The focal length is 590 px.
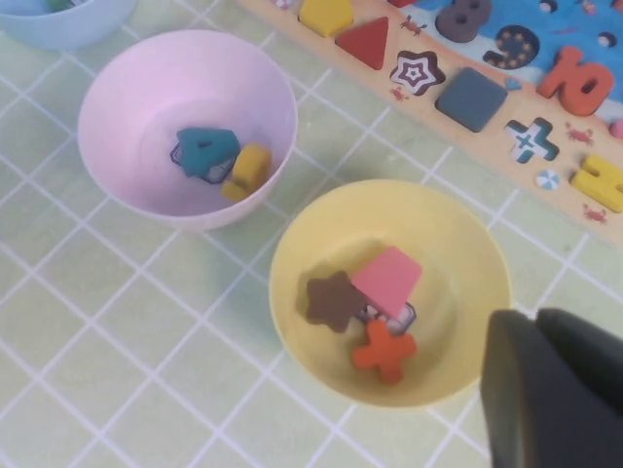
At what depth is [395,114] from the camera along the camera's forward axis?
38.4 cm

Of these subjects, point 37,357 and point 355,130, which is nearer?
point 37,357

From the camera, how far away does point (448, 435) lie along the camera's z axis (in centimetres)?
31.4

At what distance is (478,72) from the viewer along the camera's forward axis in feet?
1.263

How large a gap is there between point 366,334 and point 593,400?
0.251 meters

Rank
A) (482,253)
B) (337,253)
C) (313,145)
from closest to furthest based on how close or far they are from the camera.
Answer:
(482,253), (337,253), (313,145)

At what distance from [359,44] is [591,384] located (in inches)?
13.58

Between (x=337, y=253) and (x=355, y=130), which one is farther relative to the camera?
(x=355, y=130)

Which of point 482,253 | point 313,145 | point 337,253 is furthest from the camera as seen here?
point 313,145

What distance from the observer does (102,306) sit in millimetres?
341

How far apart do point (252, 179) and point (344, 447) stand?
15.6 centimetres

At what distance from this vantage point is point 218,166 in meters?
0.365

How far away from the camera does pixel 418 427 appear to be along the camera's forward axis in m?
0.316

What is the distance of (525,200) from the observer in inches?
14.35

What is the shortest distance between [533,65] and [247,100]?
0.623 feet

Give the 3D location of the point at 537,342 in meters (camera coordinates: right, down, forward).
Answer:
(0.039, 0.017, 0.098)

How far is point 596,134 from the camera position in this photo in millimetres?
374

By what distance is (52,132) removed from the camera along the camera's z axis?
38.3 centimetres

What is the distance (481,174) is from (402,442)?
6.68 inches

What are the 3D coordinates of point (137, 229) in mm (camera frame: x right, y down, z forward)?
(-101, -7, 358)

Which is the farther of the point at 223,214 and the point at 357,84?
the point at 357,84

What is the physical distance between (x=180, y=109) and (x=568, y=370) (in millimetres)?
331

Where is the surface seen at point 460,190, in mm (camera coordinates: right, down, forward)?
(97, -31, 366)
